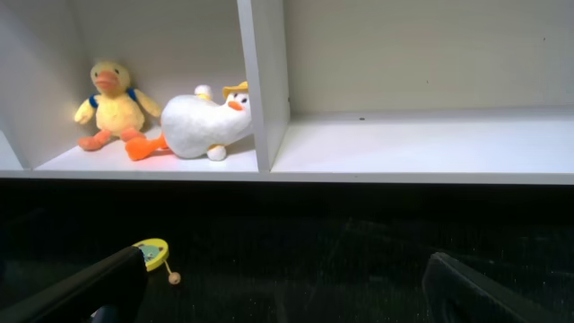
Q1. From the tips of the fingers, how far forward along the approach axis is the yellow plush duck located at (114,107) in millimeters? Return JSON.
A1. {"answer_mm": 327}

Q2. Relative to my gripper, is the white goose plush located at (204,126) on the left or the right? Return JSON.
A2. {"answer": "left"}

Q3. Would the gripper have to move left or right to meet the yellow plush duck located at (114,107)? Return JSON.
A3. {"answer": "left"}

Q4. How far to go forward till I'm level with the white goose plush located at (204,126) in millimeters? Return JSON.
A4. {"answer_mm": 239}

